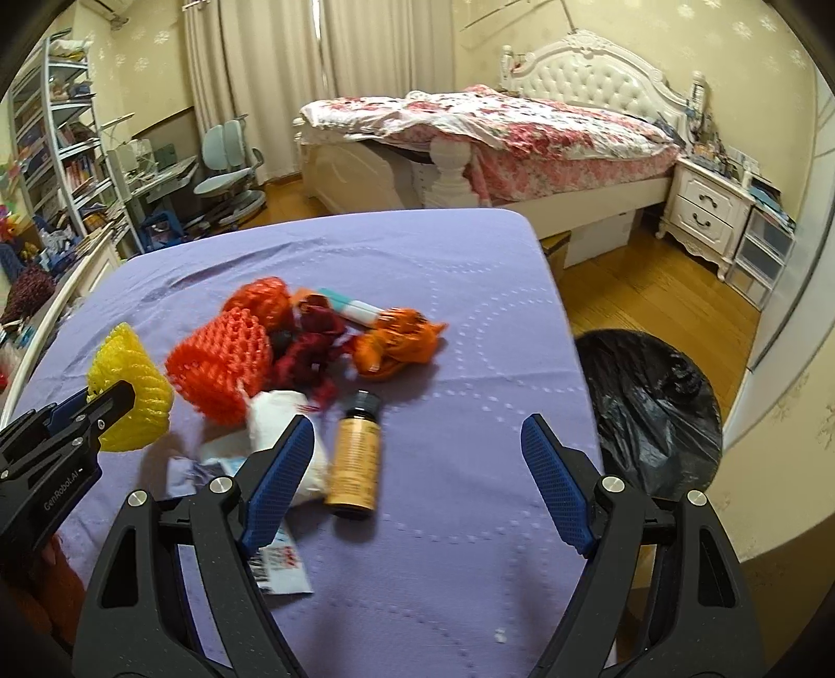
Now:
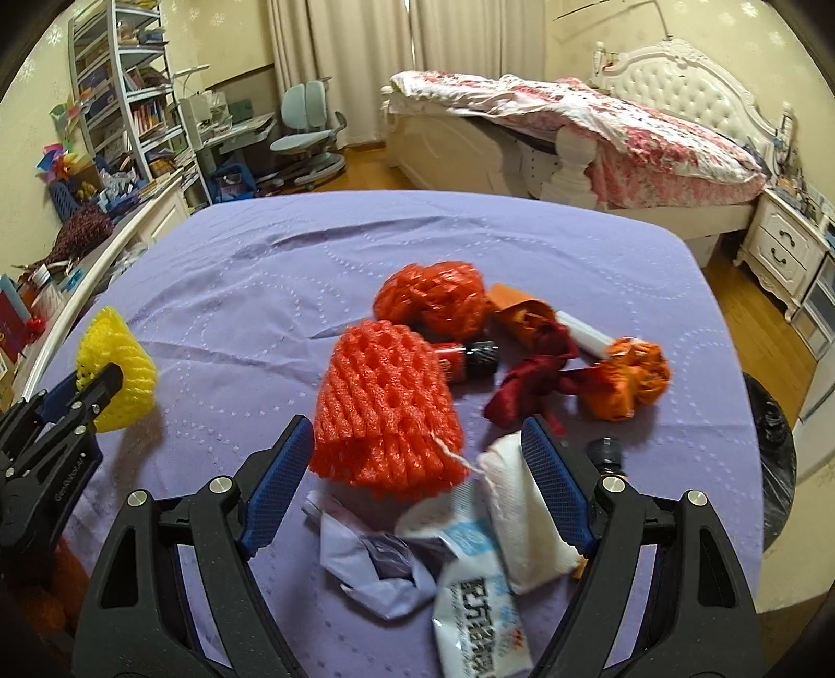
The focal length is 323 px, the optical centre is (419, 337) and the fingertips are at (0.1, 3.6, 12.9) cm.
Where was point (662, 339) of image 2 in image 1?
[460, 307]
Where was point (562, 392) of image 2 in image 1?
[340, 362]
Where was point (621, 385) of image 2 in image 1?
[366, 347]
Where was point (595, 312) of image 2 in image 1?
[396, 295]
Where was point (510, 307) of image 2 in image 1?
[299, 304]
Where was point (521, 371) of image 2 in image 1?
[291, 350]
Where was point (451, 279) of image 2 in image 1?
[254, 290]
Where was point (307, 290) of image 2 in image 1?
[188, 318]
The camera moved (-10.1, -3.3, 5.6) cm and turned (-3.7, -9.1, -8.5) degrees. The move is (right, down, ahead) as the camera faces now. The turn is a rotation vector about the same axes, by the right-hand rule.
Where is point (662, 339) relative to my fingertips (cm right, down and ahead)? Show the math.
Match in image 1: (460, 307)
Lens distortion: too large to triangulate
Estimated depth ~ 18.6 cm
Right of the camera ~ 17.7 cm
Down from the camera ~ 0.2 cm
Offset = (right, down, depth) - fingertips = (17.7, 0.2, 18.6) - (0.1, 3.6, 12.9) = (17.6, -3.4, 5.7) cm
Is that point where the fingertips would close? no
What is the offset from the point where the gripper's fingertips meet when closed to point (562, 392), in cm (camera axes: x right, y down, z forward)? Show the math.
Match in image 1: (340, 362)
Lens distortion: too large to triangulate
Estimated depth ~ 15.8 cm
Right of the camera ~ 7.7 cm
Down from the camera ~ 2.9 cm
Offset = (right, down, depth) - fingertips = (7.7, 2.9, 15.8) - (0.1, 3.6, 12.9) = (7.6, -0.7, 2.9) cm
Is that point where the fingertips would close? no
